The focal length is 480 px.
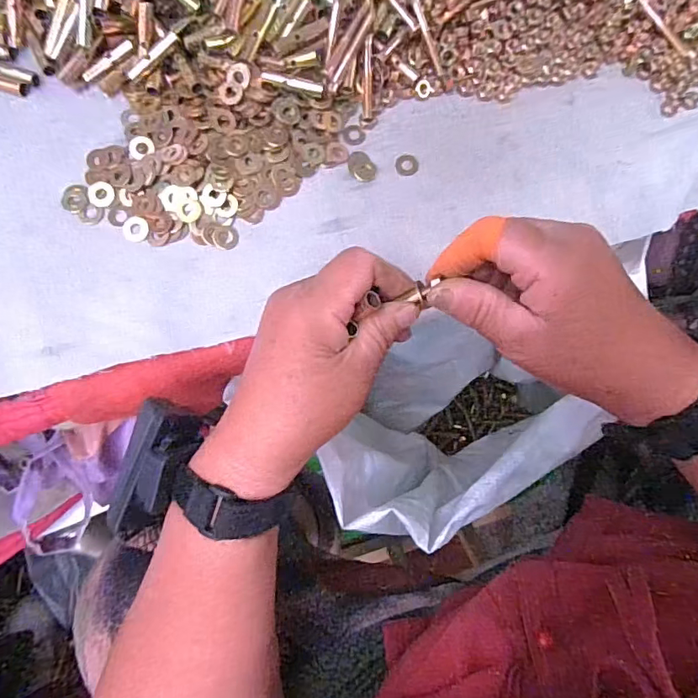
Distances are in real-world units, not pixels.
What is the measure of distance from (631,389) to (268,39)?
320mm

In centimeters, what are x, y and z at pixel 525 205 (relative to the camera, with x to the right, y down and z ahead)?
(12.6, -10.3, 34.7)

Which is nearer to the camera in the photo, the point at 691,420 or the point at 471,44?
the point at 691,420

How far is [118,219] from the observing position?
331 millimetres

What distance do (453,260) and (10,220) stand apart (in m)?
0.294

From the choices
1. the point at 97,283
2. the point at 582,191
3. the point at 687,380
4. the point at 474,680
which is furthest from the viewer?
the point at 582,191

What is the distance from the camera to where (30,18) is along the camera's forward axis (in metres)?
0.340

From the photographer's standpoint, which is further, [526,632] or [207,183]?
[207,183]

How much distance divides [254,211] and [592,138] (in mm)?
257

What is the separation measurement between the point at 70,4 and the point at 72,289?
196 millimetres

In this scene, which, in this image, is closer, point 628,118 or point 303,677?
point 303,677

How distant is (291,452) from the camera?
0.239 metres

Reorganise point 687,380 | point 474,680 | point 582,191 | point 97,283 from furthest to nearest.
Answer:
point 582,191, point 97,283, point 474,680, point 687,380

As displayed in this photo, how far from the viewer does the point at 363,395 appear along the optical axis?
0.823 feet

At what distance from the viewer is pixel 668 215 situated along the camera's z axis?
361 mm

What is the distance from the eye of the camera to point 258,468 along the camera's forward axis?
23.6cm

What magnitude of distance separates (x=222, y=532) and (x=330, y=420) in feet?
0.250

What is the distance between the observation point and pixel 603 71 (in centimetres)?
37.6

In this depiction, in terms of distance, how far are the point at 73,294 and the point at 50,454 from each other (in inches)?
6.43

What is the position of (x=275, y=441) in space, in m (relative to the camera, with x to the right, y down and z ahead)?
(-0.036, 0.045, 0.233)

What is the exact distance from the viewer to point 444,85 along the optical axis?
362 millimetres

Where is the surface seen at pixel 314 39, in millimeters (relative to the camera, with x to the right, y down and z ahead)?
(-24, -217, 339)

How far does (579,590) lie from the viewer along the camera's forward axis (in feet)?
0.928
